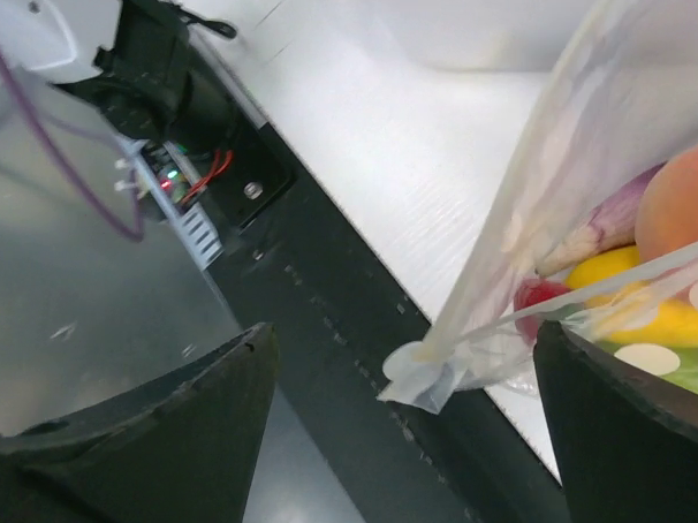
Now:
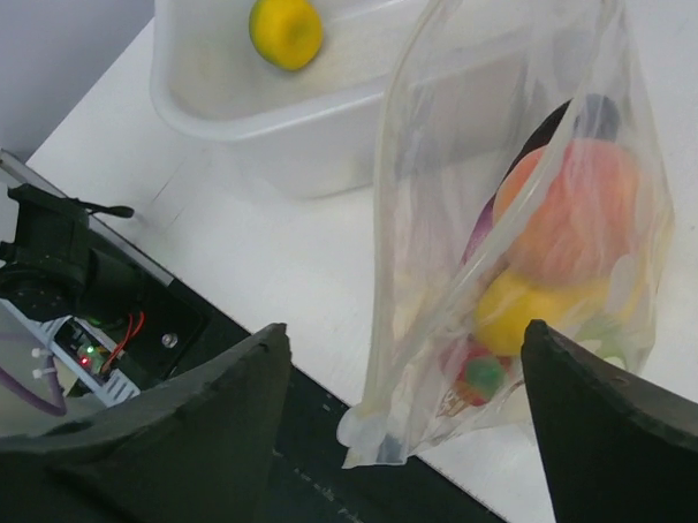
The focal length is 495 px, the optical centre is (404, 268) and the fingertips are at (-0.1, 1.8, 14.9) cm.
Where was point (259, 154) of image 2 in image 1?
[397, 3]
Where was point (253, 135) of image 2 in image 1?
out of view
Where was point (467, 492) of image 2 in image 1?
[525, 439]
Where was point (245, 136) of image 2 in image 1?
out of view
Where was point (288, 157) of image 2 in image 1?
[431, 14]
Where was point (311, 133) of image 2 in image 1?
out of view
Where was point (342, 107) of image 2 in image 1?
out of view
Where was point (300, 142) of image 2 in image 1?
[452, 1]
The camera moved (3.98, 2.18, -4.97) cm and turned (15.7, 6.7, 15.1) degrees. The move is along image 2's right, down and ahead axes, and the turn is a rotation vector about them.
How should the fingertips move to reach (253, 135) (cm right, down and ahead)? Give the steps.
Match in image 1: out of view, so can't triangulate
Estimated depth ≈ 32.1 cm
Right of the camera = (x − centre x) × depth / focal length = (253 − 404) × 32.1 / 495 = -9.8 cm
Down from the camera = (y − centre y) × depth / focal length = (135 − 268) × 32.1 / 495 = -8.6 cm
Offset = (right, down, depth) − fingertips = (-9.8, -8.6, 32.1) − (-0.1, 1.8, 14.9) = (-9.7, -10.4, 17.2) cm
Would the fingertips close on that exact spot? no
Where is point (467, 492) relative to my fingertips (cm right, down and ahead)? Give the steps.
Match in image 1: (525, 439)
Lens distortion: small
Without the rotation = (525, 439) rotated by (-15.7, -6.7, -15.1) degrees = (541, 565)
Shift in x = 541 − 467 = 74 px
Pixels from centre = 541 − 404 = 137 px
Depth = (focal length × move right − pixels from centre × move ahead) / shift = (495 × 3.98 − 137 × (-4.97)) / 74 = (1970.1 − (-680.89)) / 74 = 2650.99 / 74 = 35.8 cm
Right of the camera ≈ 4.6 cm
Down from the camera ≈ 16.4 cm
Offset = (right, down, depth) − fingertips = (4.6, 16.4, 35.8) − (-0.1, 1.8, 14.9) = (4.7, 14.6, 20.9) cm
Would the fingertips close on that exact spot? no
